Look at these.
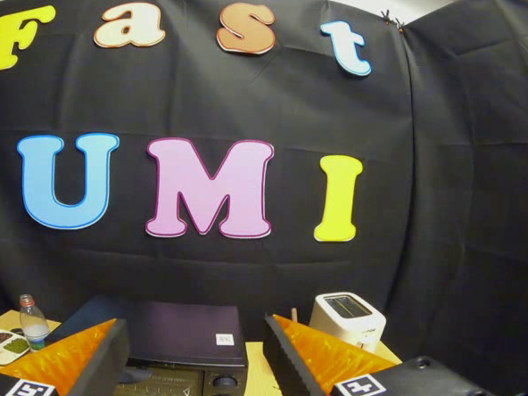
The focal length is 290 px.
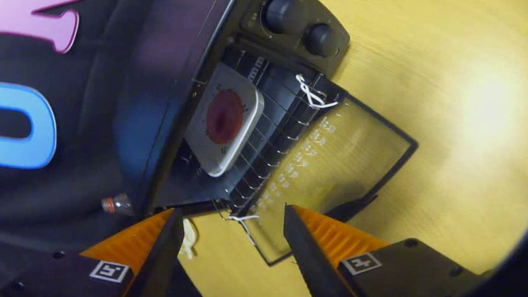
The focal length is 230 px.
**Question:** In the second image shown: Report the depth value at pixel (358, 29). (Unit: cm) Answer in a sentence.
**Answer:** It's roughly 26.0 cm from the lens.

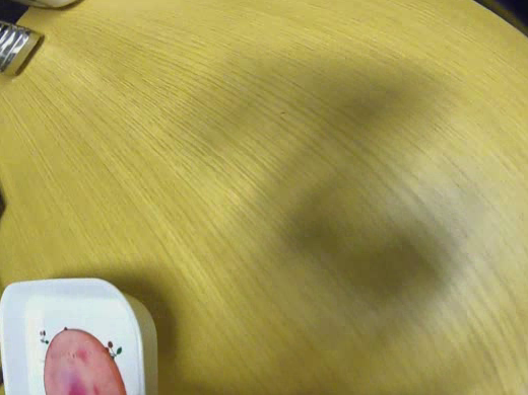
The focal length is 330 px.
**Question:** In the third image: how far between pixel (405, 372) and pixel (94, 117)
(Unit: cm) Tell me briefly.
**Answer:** Roughly 29.3 cm.

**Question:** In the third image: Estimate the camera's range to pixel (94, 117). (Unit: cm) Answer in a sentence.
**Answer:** It's about 23.6 cm away.

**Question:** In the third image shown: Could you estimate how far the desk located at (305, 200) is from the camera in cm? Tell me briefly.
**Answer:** Depth: 17.2 cm.

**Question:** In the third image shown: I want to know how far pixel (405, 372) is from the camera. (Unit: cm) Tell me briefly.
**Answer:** Depth: 13.2 cm.

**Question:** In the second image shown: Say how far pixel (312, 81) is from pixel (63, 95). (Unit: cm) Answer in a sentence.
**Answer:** The distance is about 62.1 cm.

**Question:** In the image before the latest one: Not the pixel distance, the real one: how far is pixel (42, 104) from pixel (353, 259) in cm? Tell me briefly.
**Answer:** About 71.1 cm, straight-line.

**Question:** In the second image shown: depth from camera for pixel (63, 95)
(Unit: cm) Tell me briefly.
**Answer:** Depth: 42.0 cm.

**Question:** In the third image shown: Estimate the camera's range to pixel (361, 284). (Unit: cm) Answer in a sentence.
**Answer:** I'd estimate 15.3 cm.

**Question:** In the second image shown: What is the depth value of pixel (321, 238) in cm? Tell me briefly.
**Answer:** Approximately 11.1 cm.

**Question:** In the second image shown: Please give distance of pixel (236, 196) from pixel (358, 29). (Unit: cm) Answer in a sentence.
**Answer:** It's about 32.9 cm.

